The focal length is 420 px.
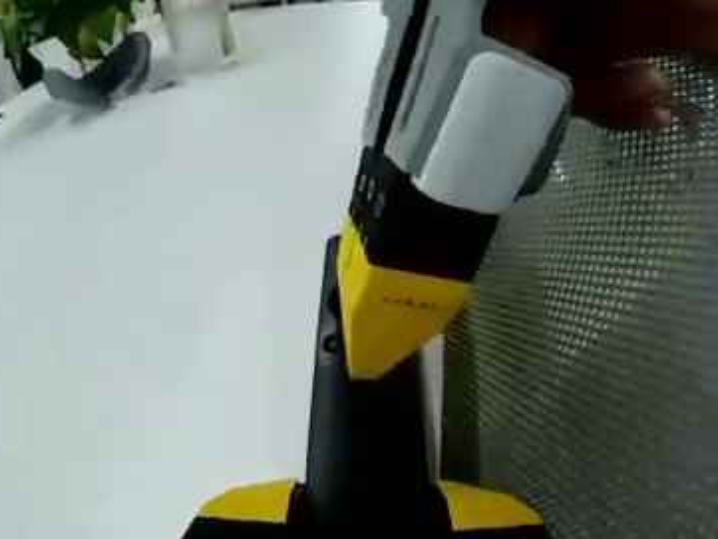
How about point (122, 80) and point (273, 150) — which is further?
point (122, 80)

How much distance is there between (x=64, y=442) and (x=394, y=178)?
0.556 ft

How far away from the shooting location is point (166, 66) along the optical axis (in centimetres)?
58.9

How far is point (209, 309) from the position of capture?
0.634ft

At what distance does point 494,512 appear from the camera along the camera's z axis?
83 millimetres

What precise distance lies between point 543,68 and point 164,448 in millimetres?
168

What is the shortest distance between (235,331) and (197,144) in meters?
0.226

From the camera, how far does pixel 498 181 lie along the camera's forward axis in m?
0.079

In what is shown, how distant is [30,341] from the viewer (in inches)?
7.02

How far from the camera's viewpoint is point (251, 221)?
24.6 cm

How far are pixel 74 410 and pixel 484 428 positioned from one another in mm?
172

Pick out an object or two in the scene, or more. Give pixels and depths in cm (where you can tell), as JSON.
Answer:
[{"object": "clear glass jar", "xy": [197, 22]}, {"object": "broad white table", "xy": [56, 279], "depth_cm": 21.5}]

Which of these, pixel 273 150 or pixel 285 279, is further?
pixel 273 150

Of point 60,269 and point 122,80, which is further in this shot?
point 122,80

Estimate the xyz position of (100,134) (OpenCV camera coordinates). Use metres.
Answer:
(-0.296, -0.153, 0.397)

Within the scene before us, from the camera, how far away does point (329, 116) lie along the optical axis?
0.366 m

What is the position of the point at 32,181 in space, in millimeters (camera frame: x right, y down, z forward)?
(-335, -89, 329)

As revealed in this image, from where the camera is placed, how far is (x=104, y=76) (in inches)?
18.60
